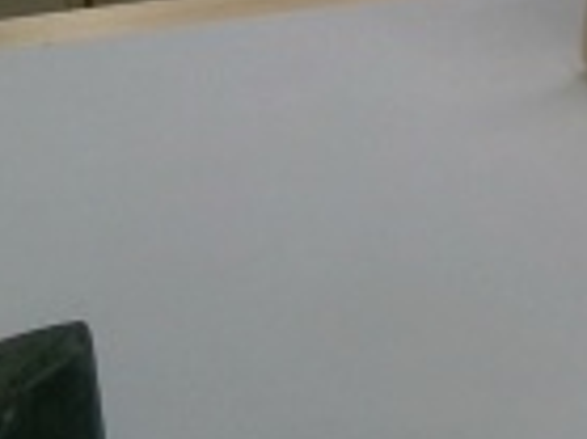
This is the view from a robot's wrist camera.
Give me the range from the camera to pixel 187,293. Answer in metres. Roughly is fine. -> 0.27 metres
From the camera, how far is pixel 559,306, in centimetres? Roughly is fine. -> 26 centimetres
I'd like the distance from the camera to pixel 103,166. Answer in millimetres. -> 338 millimetres
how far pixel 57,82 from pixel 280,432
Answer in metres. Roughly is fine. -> 0.22 metres
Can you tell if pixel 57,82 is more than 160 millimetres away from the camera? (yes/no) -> yes
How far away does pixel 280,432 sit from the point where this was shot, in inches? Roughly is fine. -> 9 inches
